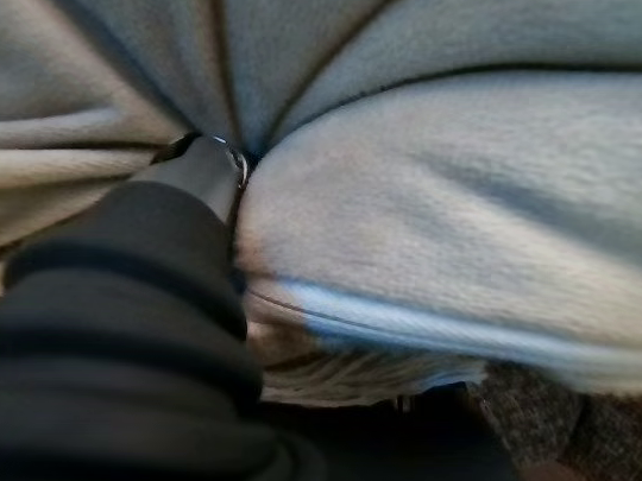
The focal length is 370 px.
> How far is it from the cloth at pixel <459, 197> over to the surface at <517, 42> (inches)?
1.1 in
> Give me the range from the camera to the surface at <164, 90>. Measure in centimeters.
8.4 cm
